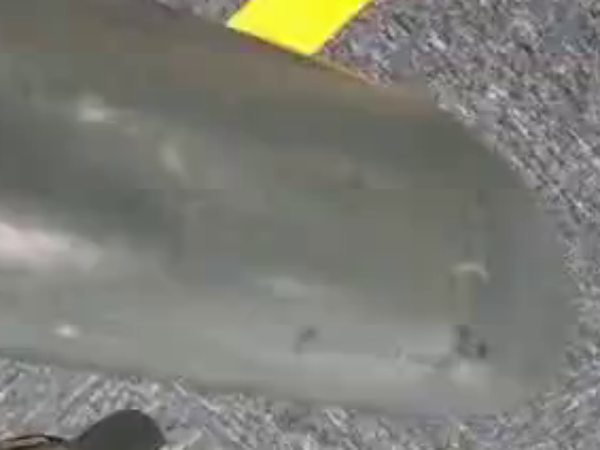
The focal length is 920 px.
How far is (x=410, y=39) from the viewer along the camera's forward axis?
0.667 m

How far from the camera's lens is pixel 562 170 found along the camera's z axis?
2.178ft

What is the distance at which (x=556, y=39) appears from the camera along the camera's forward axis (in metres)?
0.643

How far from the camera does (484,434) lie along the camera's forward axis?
2.379ft

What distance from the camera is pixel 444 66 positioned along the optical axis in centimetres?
66.6

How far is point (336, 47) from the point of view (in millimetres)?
680
